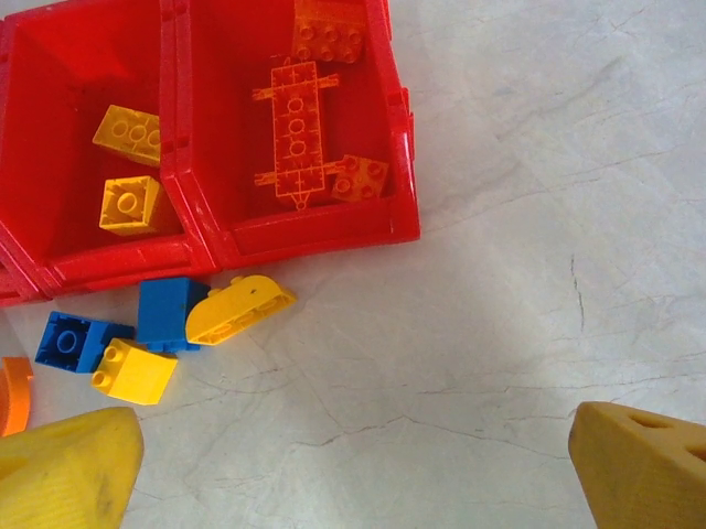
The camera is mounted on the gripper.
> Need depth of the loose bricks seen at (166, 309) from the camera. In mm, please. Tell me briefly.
The loose bricks seen at (166, 309) is at a depth of 261 mm.
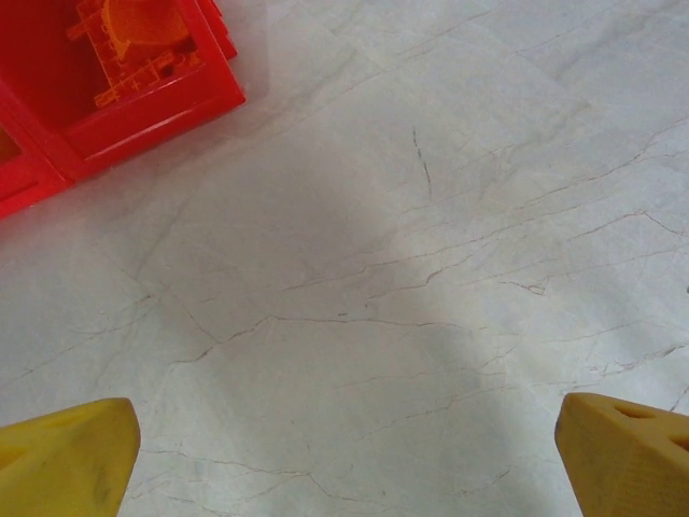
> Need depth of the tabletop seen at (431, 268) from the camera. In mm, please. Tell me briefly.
The tabletop seen at (431, 268) is at a depth of 228 mm.
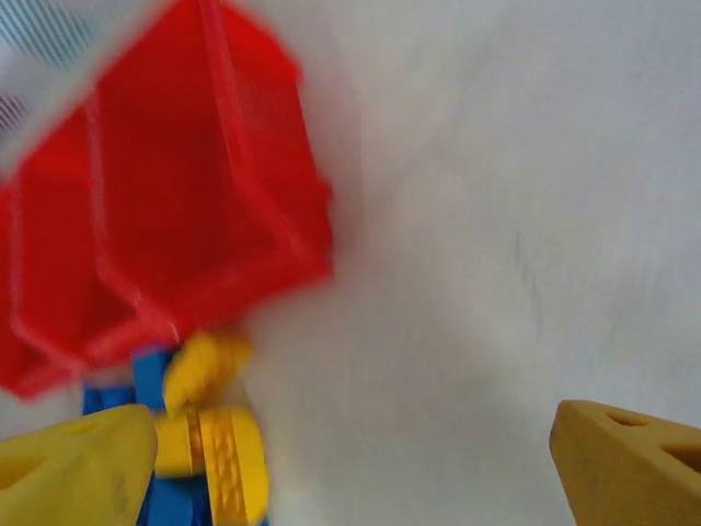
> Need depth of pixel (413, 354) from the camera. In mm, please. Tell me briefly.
Pixel (413, 354) is at a depth of 221 mm.
